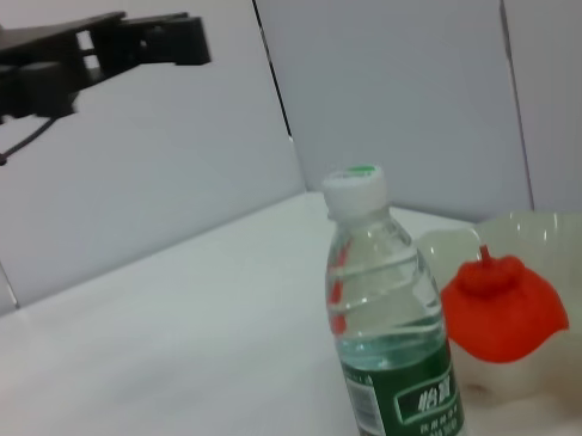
Query: I'm trying to figure out if the spot at x=252, y=2 or the spot at x=22, y=362 is closer to the camera. Which?
Result: the spot at x=22, y=362
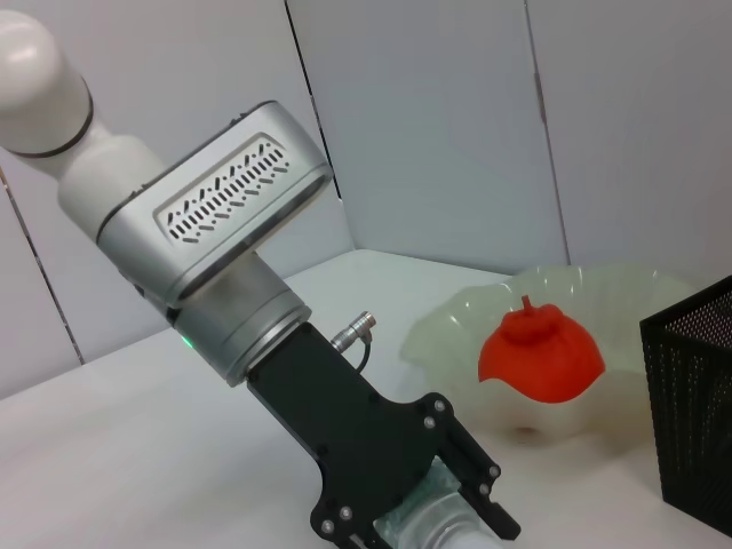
Query: I'm trying to figure out if the spot at x=446, y=132 or the spot at x=682, y=94 is closer to the camera. Which?
Result: the spot at x=682, y=94
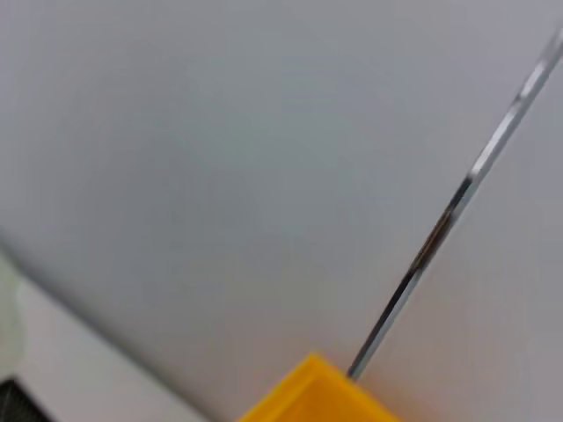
Query: I'm trying to figure out if the spot at x=290, y=229 or the spot at x=39, y=90 is closer to the camera. Which?
Result: the spot at x=290, y=229
